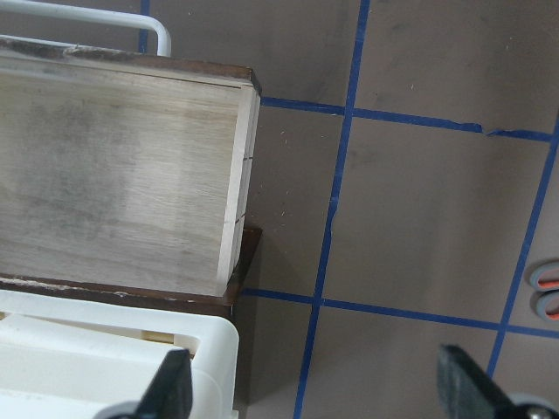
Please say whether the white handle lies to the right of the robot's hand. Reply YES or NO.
NO

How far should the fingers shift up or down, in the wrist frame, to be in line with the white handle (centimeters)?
up: 18.8 centimeters

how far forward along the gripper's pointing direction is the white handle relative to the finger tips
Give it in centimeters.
17.8 centimeters

